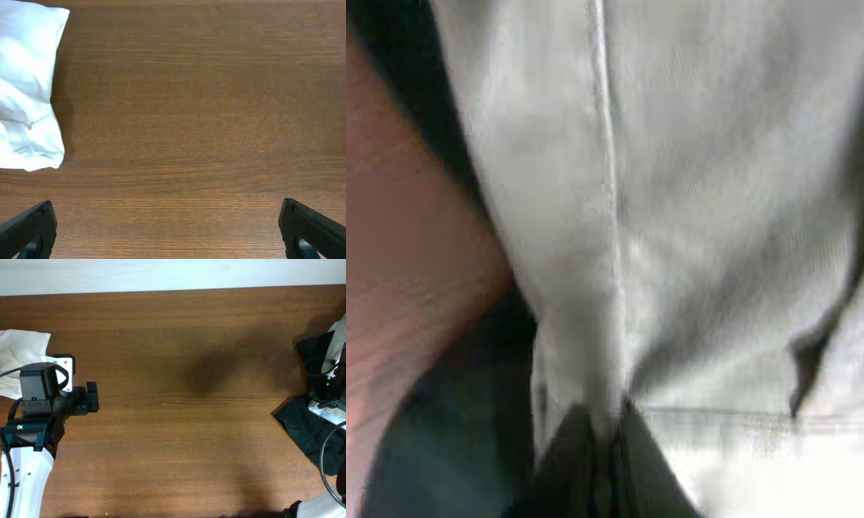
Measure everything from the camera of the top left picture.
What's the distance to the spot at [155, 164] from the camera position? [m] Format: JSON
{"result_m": 0.289}
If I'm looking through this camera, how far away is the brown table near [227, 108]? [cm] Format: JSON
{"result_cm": 30.9}
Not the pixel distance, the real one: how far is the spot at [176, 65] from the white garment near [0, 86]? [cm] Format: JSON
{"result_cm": 21.9}
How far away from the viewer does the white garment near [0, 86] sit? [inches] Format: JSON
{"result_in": 10.6}
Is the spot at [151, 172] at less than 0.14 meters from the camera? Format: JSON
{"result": false}
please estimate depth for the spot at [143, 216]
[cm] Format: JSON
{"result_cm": 27.1}
